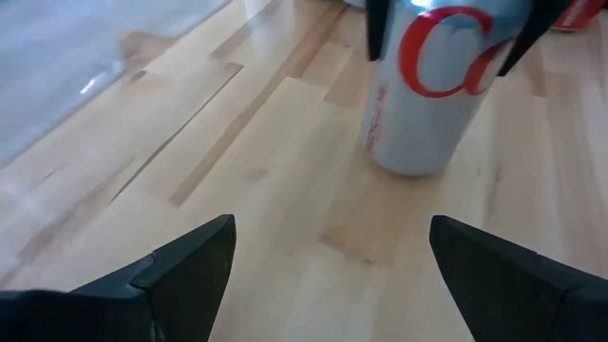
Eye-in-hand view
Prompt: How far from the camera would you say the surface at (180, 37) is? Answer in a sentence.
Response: In this image, the depth of the surface at (180, 37) is roughly 0.326 m.

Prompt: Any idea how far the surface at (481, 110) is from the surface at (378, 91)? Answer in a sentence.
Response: In the real scene, the surface at (481, 110) and the surface at (378, 91) are separated by 0.129 m, point to point.

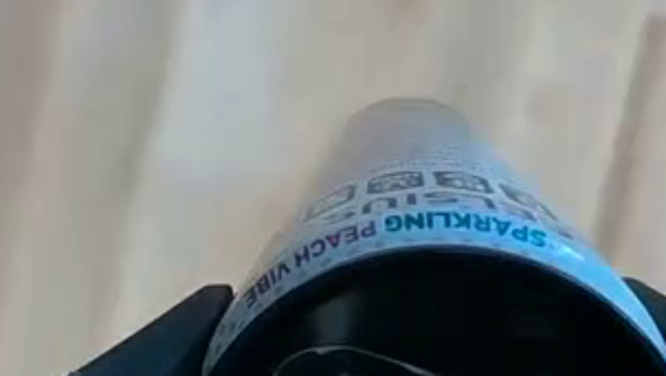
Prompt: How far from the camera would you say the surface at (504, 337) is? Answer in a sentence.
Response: In this image, the depth of the surface at (504, 337) is roughly 0.075 m.

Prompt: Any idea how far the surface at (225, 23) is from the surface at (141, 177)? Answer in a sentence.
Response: In the real scene, the surface at (225, 23) and the surface at (141, 177) are separated by 0.068 m, point to point.

